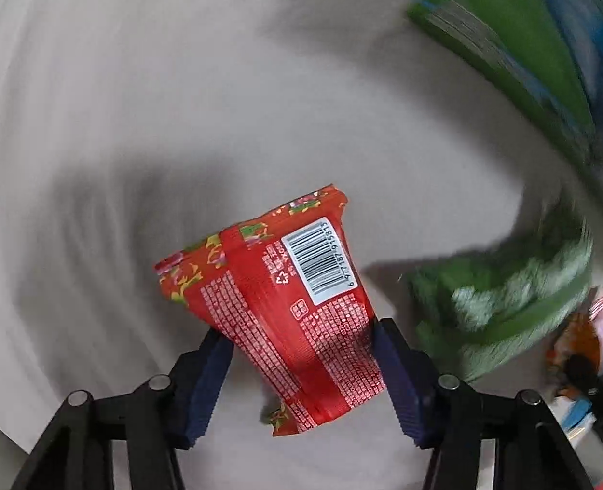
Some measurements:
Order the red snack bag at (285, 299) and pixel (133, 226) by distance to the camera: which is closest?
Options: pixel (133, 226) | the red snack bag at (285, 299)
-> the red snack bag at (285, 299)
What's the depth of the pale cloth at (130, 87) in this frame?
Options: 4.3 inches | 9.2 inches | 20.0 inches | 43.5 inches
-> 4.3 inches
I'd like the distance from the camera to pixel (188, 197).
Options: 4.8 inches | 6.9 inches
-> 4.8 inches
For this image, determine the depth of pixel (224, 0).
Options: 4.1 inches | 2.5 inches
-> 4.1 inches
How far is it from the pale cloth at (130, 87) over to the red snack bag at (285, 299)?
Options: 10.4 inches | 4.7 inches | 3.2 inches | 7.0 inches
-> 4.7 inches
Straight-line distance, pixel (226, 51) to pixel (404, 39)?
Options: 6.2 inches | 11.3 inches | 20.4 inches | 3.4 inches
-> 3.4 inches
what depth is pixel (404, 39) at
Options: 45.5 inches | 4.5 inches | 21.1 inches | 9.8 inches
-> 4.5 inches
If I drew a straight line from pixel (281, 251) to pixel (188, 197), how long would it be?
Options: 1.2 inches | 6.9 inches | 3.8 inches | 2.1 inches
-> 2.1 inches
